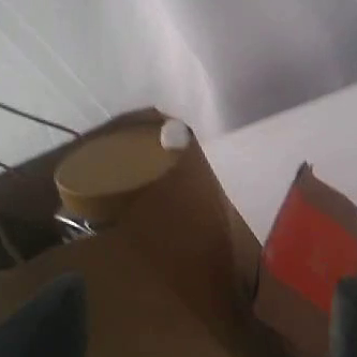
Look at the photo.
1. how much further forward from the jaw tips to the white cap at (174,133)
0.231 metres
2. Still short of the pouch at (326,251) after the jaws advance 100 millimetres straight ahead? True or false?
true
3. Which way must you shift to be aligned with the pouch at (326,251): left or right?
right
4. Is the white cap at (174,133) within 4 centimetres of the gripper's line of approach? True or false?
true
